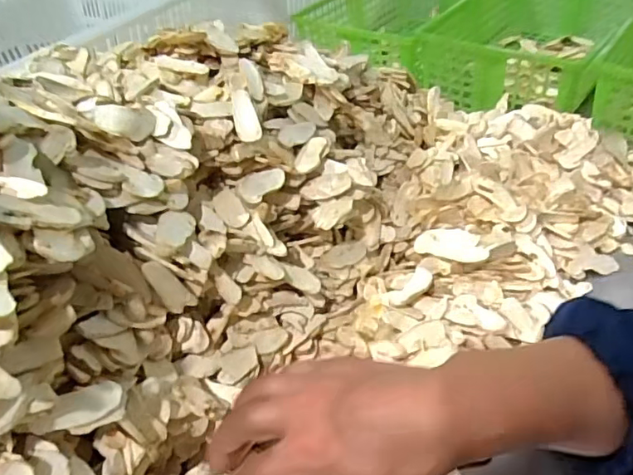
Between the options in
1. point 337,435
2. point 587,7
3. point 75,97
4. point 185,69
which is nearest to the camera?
point 337,435

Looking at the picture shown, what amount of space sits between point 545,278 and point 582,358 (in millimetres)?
180

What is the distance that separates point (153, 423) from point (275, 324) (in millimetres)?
129

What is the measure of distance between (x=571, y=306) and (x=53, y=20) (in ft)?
3.268

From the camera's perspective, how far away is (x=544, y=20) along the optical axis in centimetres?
90.3

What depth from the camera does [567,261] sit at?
0.504 metres

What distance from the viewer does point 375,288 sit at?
18.71 inches

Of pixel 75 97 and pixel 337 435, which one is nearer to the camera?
pixel 337 435

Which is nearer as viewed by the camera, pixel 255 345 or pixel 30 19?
pixel 255 345

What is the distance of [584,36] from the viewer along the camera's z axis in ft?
2.901

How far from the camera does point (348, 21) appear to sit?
94.4cm

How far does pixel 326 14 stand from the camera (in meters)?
0.871

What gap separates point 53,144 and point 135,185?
61 mm

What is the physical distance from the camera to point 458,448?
285mm

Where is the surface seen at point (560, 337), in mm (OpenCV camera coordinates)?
(149, 61, 332)

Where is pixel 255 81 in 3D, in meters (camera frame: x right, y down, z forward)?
(-0.051, -0.131, 0.449)

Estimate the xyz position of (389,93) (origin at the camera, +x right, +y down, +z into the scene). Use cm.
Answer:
(8.7, -17.3, 64.4)

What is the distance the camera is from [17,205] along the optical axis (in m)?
0.271

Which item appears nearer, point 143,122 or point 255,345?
point 143,122

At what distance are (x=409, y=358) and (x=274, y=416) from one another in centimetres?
15.8

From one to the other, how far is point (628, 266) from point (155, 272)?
0.428m

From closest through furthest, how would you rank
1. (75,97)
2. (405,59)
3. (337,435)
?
(337,435) → (75,97) → (405,59)

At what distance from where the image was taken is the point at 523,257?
487 millimetres
